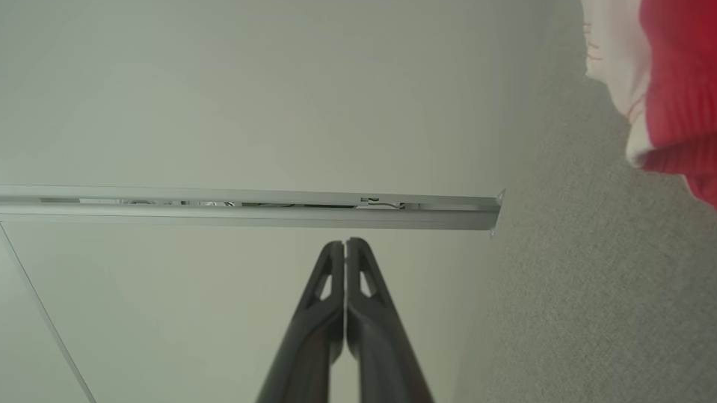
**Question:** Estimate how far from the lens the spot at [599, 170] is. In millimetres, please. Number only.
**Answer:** 236

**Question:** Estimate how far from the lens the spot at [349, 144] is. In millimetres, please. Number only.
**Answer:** 660

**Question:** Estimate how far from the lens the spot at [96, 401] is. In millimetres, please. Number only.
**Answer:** 1038

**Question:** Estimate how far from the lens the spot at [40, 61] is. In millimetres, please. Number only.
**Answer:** 588

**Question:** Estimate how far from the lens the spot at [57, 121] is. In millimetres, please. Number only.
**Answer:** 637

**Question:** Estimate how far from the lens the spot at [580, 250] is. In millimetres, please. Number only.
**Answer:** 248

